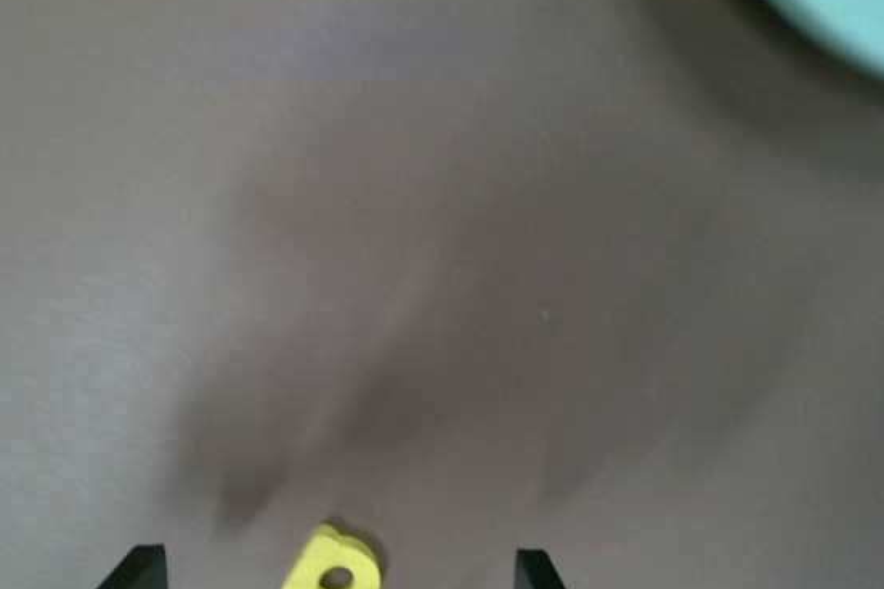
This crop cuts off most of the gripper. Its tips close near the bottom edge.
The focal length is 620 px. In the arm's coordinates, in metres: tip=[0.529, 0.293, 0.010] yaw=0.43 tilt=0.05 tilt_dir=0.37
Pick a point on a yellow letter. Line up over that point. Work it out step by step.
Yellow letter: at (334, 575)
Spot straight below the gripper: (346, 544)
Gap right in the picture ≈ -0.005 m
Gap up in the picture ≈ -0.012 m
Picture right, in the arm's axes = (cos(yaw), sin(yaw)) = (cos(0.43), sin(0.43)) = (0.909, 0.417)
Picture up, in the arm's axes = (-sin(yaw), cos(yaw)) = (-0.417, 0.909)
Move = gap right · picture right + gap up · picture up = -0.005 · (0.909, 0.417) + (-0.012) · (-0.417, 0.909) = (0.000, -0.013) m
Goal = tip + move = (0.529, 0.293) + (0.000, -0.013) = (0.529, 0.280) m
Distance to move = √(0.000² + (-0.013)²) = 0.013 m
Already lined up (within 0.02 m)? 0.013 < 0.02, so yes
